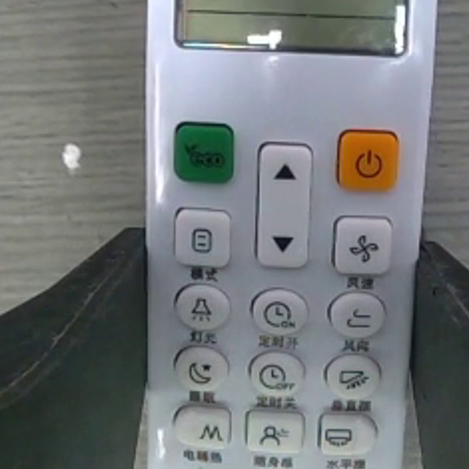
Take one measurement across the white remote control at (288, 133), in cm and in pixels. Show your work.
Actual size ≈ 4.4 cm
Endpoints: (148, 129), (425, 138)
Size in pixels = √((425 - 148)² + (138 - 129)²) = 277 px
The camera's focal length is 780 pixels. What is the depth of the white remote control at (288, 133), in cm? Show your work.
Depth = focal length × actual size / size in pixels = 780 × 4.4 / 277 = 12.4 cm
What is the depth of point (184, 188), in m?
0.127
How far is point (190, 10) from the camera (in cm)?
12.1
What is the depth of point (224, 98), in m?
0.123
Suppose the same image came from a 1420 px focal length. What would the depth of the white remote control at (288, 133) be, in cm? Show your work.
Depth = focal length × actual size / size in pixels = 1420 × 4.4 / 277 = 22.6 cm
